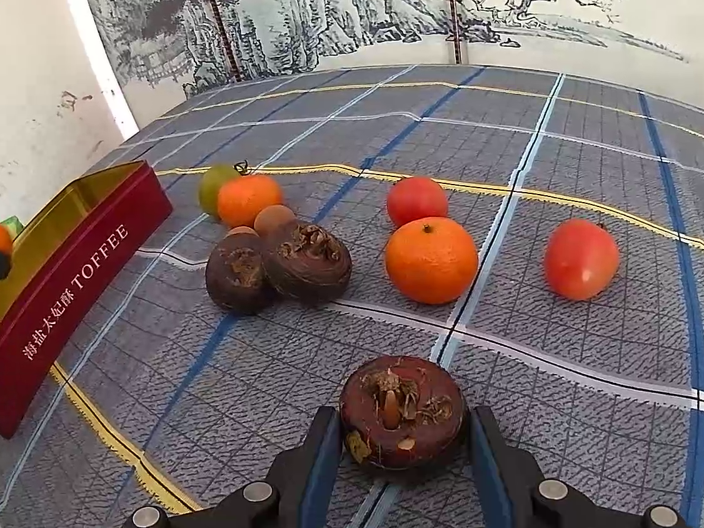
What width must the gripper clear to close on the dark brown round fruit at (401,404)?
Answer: roughly 3.7 centimeters
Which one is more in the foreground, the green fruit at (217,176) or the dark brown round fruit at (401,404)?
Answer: the dark brown round fruit
